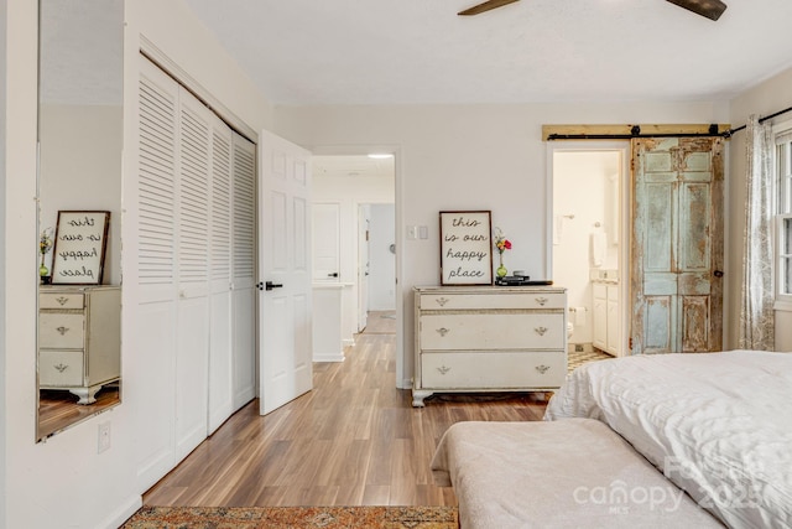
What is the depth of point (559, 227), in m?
5.559
